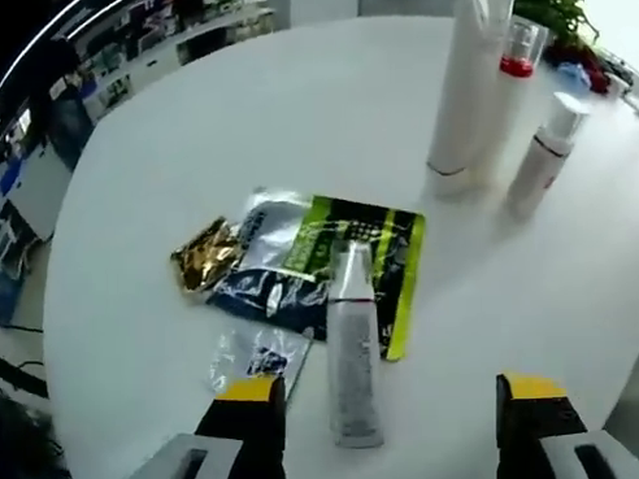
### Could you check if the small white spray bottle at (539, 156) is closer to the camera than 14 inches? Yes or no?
Yes.

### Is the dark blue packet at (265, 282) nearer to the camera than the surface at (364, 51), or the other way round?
The dark blue packet at (265, 282).

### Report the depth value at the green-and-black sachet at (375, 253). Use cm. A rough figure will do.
20 centimetres.

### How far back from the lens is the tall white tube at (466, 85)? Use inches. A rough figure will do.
5 inches.

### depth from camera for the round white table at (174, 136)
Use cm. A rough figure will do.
37 centimetres.

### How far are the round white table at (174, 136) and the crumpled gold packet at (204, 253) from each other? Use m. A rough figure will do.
0.27 metres.

